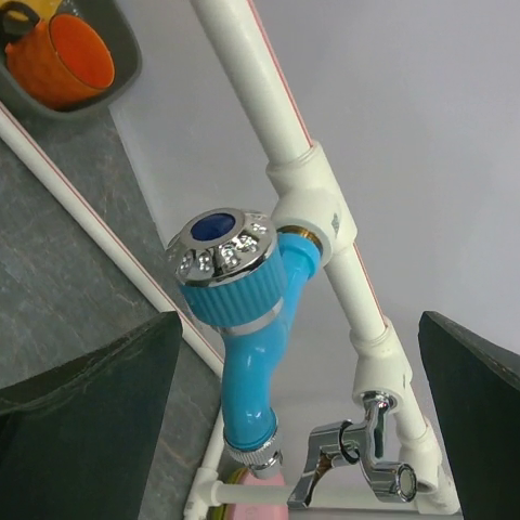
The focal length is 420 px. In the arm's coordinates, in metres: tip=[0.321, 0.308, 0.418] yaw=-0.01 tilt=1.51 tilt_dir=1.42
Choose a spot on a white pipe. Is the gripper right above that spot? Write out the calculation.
White pipe: pixel (232, 24)
Spot straight below the gripper: (262, 327)
Error right in the picture ~ -0.047 m
Error up in the picture ~ 0.119 m
Picture right, in the arm's axes = (cos(yaw), sin(yaw)) = (cos(-0.01), sin(-0.01)) = (1.000, -0.010)
Picture up, in the arm's axes = (-sin(yaw), cos(yaw)) = (0.010, 1.000)
Move = error right * picture right + error up * picture up = -0.047 * (1.000, -0.010) + 0.119 * (0.010, 1.000) = (-0.046, 0.119) m
Goal = tip + move = (0.321, 0.308) + (-0.046, 0.119) = (0.275, 0.427) m
Length of the move = sqrt((-0.046)**2 + 0.119**2) = 0.128 m
Lined up (within 0.02 m)? 0.128 >= 0.02, so no
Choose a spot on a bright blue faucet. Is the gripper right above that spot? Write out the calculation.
Bright blue faucet: pixel (244, 273)
Spot straight below the gripper: (262, 327)
Error right in the picture ~ -0.026 m
Error up in the picture ~ 0.007 m
Picture right, in the arm's axes = (cos(yaw), sin(yaw)) = (cos(-0.01), sin(-0.01)) = (1.000, -0.010)
Picture up, in the arm's axes = (-sin(yaw), cos(yaw)) = (0.010, 1.000)
Move = error right * picture right + error up * picture up = -0.026 * (1.000, -0.010) + 0.007 * (0.010, 1.000) = (-0.026, 0.007) m
Goal = tip + move = (0.321, 0.308) + (-0.026, 0.007) = (0.295, 0.315) m
Length of the move = sqrt((-0.026)**2 + 0.007**2) = 0.027 m
Lined up (within 0.02 m)? 0.027 >= 0.02, so no
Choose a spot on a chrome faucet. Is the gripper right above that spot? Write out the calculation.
Chrome faucet: pixel (338, 444)
Spot straight below the gripper: (262, 327)
Error right in the picture ~ 0.170 m
Error up in the picture ~ -0.015 m
Picture right, in the arm's axes = (cos(yaw), sin(yaw)) = (cos(-0.01), sin(-0.01)) = (1.000, -0.010)
Picture up, in the arm's axes = (-sin(yaw), cos(yaw)) = (0.010, 1.000)
Move = error right * picture right + error up * picture up = 0.170 * (1.000, -0.010) + (-0.015) * (0.010, 1.000) = (0.170, -0.017) m
Goal = tip + move = (0.321, 0.308) + (0.170, -0.017) = (0.491, 0.291) m
Length of the move = sqrt(0.170**2 + (-0.017)**2) = 0.171 m
Lined up (within 0.02 m)? 0.171 >= 0.02, so no
